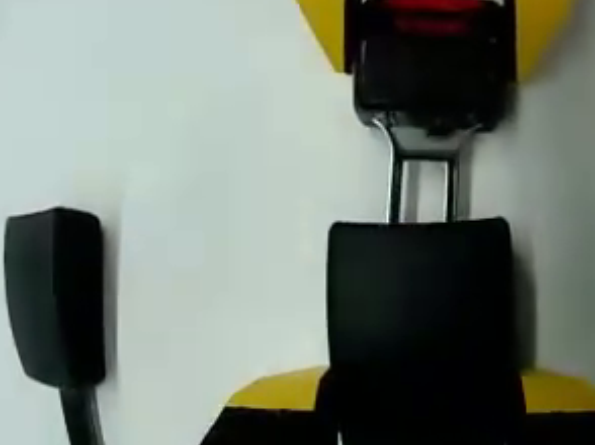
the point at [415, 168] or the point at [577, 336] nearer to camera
The point at [577, 336].
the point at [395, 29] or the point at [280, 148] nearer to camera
The point at [395, 29].
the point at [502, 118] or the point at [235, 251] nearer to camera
The point at [502, 118].
